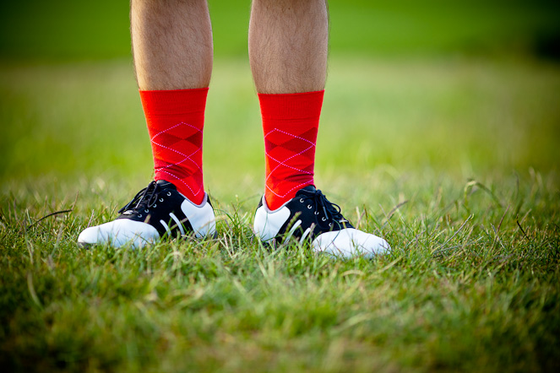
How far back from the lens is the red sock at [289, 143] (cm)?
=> 102.6 cm
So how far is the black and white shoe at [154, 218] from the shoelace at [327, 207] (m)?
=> 0.317 m
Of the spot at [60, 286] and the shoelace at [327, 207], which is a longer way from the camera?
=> the shoelace at [327, 207]
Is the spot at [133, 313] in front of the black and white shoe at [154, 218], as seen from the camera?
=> yes
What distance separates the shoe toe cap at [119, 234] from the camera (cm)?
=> 94.3 cm
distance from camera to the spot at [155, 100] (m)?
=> 1.014 m
